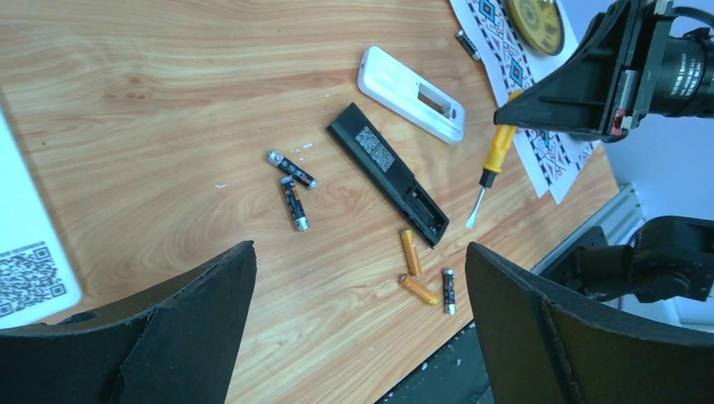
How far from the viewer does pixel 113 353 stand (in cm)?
6.3

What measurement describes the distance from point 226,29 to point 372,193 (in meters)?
0.174

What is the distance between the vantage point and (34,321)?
170mm

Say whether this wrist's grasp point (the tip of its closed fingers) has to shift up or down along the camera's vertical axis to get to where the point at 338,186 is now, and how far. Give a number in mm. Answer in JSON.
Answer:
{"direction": "up", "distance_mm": 33}

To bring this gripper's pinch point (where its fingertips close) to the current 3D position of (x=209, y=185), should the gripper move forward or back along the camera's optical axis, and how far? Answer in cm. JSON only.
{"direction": "forward", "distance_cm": 9.8}

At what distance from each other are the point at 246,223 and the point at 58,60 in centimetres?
14.5

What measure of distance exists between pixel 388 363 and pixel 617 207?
549 mm

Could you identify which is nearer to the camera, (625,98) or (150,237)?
(150,237)

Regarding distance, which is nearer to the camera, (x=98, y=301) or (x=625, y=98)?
(x=98, y=301)

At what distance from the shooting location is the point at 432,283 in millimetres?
347

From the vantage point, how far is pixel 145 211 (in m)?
0.222

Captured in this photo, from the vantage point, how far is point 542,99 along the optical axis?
0.300 m

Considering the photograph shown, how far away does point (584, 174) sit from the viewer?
22.88 inches

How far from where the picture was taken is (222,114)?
0.262 meters

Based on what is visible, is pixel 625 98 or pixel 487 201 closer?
pixel 625 98

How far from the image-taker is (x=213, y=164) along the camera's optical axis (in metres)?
0.251

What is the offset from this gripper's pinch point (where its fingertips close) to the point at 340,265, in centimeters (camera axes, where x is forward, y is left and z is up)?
(14.4, 1.7, -3.1)

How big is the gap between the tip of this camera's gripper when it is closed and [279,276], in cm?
13.2

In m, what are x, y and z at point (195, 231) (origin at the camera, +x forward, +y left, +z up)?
(0.237, 0.109, -0.017)

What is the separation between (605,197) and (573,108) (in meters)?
0.400

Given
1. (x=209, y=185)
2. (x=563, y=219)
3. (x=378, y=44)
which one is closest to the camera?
(x=209, y=185)

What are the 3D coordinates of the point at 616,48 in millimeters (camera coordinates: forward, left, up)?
(271, -191, 119)

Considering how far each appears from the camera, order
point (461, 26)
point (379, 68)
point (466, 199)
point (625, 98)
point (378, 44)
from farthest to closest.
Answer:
point (461, 26) → point (466, 199) → point (378, 44) → point (379, 68) → point (625, 98)

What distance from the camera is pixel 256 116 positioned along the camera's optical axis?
0.907 feet

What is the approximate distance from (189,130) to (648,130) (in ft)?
2.457

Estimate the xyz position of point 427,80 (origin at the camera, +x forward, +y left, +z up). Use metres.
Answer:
(0.400, -0.070, 0.138)

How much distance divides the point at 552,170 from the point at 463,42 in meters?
0.223
